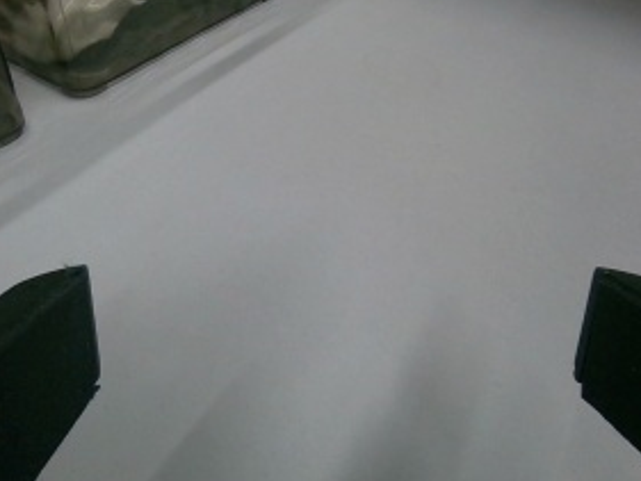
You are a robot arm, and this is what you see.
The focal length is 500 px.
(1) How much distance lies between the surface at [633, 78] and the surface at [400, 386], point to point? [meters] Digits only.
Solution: 0.257
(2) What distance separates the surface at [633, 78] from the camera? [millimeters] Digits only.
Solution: 296
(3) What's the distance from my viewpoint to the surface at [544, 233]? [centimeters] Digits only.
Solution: 19.7
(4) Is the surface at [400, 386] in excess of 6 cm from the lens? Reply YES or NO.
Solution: YES
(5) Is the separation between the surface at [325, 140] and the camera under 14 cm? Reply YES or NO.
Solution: NO
